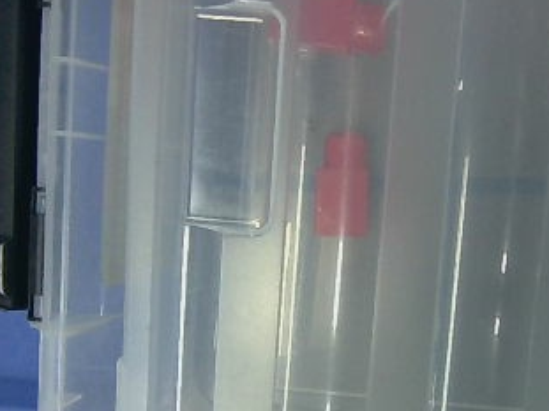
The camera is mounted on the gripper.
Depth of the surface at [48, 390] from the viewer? ~32.9 cm
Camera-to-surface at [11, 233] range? ~34.9 cm
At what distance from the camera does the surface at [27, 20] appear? ~34.4 cm
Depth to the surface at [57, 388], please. ~32.8 cm
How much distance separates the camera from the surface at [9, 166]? ~34.7 cm
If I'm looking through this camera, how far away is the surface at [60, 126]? ~32.8 cm
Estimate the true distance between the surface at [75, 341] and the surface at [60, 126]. ~8.5 cm
